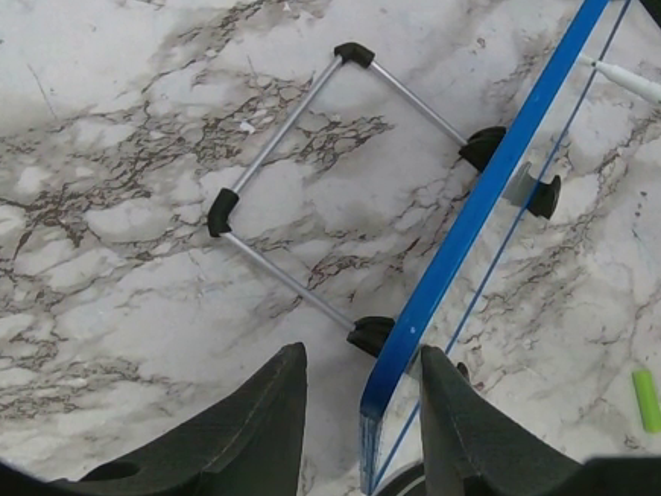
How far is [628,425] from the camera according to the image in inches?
14.76

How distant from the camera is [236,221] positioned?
1.086 ft

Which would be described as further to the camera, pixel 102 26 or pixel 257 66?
pixel 257 66

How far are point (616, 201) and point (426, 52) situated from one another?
0.175 metres

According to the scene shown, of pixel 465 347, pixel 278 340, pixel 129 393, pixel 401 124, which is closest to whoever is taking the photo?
pixel 129 393

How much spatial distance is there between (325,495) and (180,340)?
0.110 m

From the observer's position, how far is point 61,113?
1.044 ft

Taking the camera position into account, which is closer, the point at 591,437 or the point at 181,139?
the point at 181,139

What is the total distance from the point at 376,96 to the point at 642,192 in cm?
21.9

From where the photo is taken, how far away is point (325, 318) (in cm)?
33.2

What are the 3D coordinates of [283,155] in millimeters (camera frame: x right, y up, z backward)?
(-26, 52, -350)

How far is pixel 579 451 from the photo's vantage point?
0.358 meters

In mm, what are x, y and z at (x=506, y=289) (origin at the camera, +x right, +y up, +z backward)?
(113, -27, -372)

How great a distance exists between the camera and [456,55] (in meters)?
0.408

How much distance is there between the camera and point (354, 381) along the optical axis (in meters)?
0.326

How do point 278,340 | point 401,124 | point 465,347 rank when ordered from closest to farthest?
point 278,340, point 465,347, point 401,124

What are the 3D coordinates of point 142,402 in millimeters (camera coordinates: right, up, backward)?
(-90, -75, -293)

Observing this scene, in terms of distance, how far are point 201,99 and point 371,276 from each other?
0.448 feet

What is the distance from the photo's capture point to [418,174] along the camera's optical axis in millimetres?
374

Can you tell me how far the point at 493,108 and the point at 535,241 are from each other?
9.6 cm

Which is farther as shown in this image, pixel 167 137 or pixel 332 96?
pixel 332 96

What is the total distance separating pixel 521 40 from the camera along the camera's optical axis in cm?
43.1

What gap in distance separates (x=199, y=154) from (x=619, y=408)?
0.309 meters
